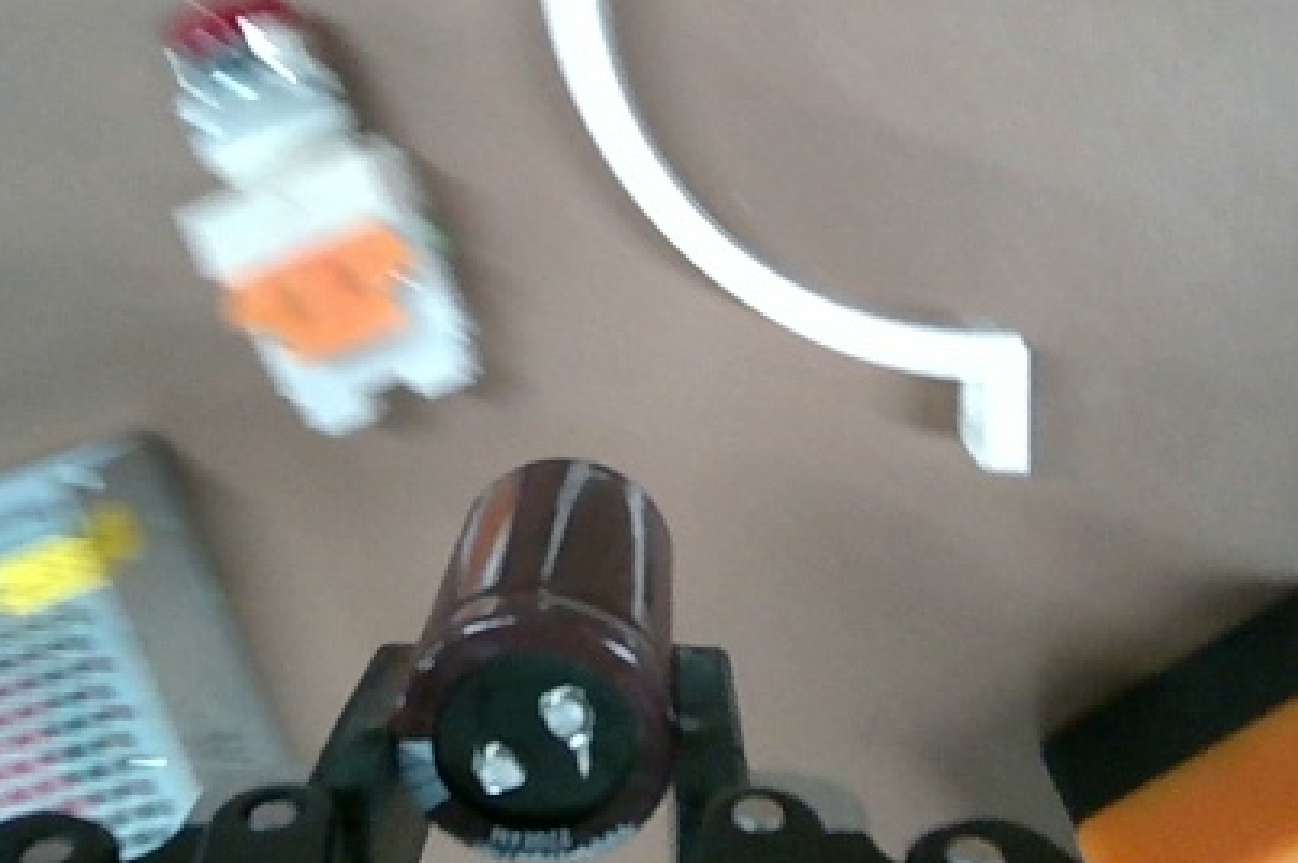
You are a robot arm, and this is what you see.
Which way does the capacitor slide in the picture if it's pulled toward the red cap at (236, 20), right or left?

Left.

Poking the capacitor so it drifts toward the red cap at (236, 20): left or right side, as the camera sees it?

Right.

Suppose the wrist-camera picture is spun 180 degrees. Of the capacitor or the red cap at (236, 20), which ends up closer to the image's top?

The capacitor.

